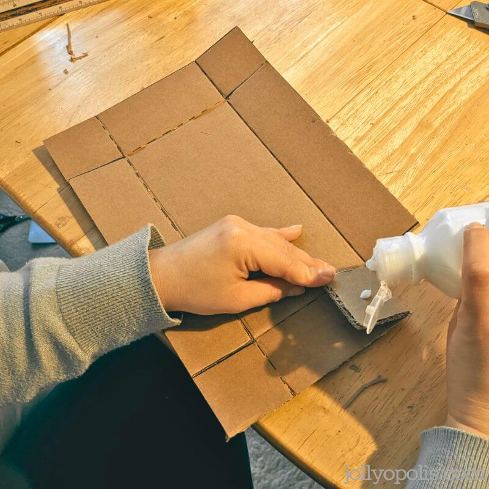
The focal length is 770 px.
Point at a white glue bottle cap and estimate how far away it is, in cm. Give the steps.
Position in the image: (397, 259)
Endpoints: (376, 274), (422, 239)
Apparent size = sqrt((422 - 376)**2 + (274 - 239)**2) = 58 px
Physical size ~ 4.2 cm
Depth = focal length * physical size / apparent size = 770 * 4.2 / 58 = 55.8 cm
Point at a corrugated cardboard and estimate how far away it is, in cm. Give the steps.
Position in the image: (253, 180)
Endpoints: (168, 76), (324, 373)
Apparent size = sqrt((324 - 168)**2 + (373 - 76)**2) = 335 px
Physical size ~ 27.9 cm
Depth = focal length * physical size / apparent size = 770 * 27.9 / 335 = 64.1 cm
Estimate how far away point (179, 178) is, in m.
0.645
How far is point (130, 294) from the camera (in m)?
0.601
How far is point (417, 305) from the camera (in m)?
0.598
